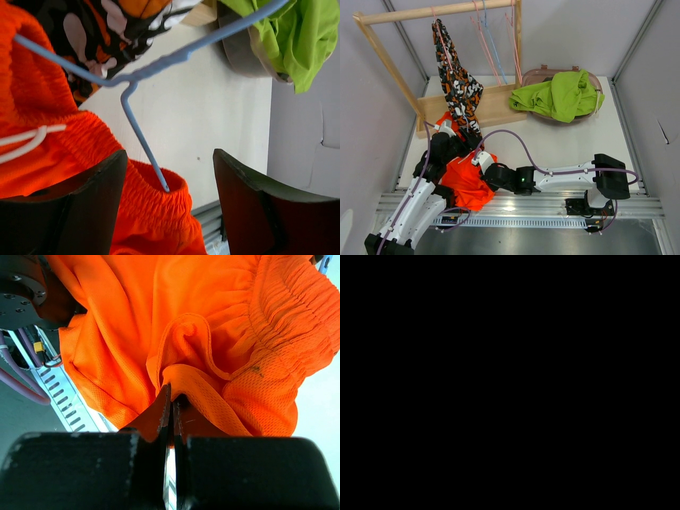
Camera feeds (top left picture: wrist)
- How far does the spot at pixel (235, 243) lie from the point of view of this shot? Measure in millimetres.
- 99 mm, roughly.
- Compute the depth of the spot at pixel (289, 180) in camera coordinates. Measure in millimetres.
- Its depth is about 765 mm.
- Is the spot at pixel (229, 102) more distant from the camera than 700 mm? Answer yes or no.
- no
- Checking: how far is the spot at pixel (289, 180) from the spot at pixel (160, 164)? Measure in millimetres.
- Roughly 639 mm in a straight line.
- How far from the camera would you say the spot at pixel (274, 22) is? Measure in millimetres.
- That's 356 mm.
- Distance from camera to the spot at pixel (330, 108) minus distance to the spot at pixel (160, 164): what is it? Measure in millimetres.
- 347 mm farther.
